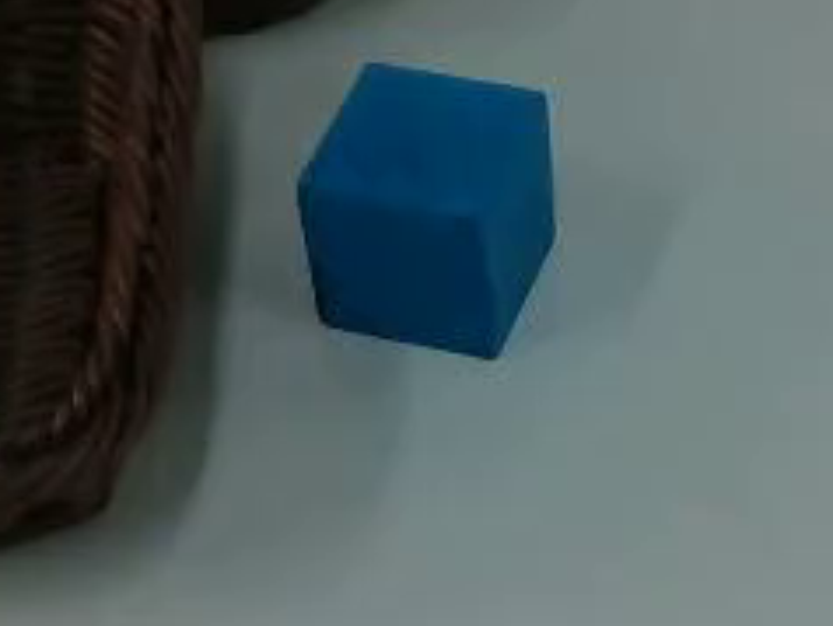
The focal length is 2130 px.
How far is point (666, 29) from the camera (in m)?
0.622
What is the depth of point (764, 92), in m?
0.600
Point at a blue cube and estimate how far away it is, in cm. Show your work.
Position in the image: (428, 222)
Edge pixels: (401, 341), (454, 77)
Apparent size = sqrt((454 - 401)^2 + (341 - 77)^2) = 269 px
Actual size ≈ 6.7 cm
Depth = focal length * actual size / apparent size = 2130 * 6.7 / 269 = 53.1 cm
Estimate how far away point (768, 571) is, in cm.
49.1
